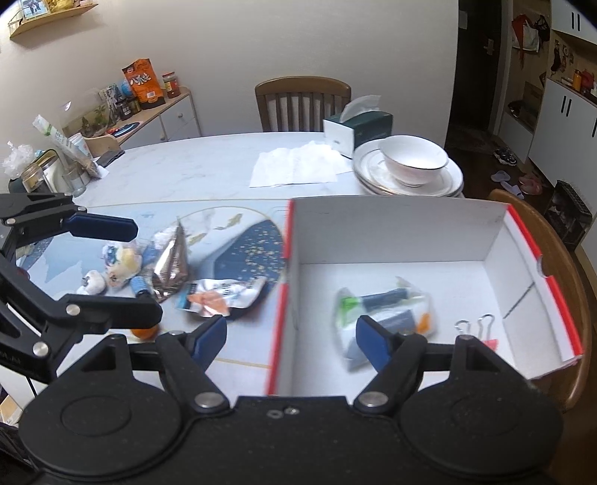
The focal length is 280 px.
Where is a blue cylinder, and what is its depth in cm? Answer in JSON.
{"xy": [140, 285], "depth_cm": 35.2}
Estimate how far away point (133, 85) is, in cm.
99.4
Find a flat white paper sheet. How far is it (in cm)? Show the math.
Position in the image: (294, 167)
Edge pixels: (253, 167), (346, 159)
Span in pixels = sqrt((346 - 253)^2 + (167 - 159)^2) = 93 px
Actual span: about 19.9 cm
Distance = focal length * actual span / span in pixels = 280 * 19.9 / 93 = 59.9 cm
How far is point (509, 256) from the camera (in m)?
0.281
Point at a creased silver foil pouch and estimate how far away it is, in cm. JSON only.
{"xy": [171, 257], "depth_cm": 33.5}
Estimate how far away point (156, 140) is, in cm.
101.6
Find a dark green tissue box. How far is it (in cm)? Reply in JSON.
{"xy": [360, 129], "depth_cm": 52.5}
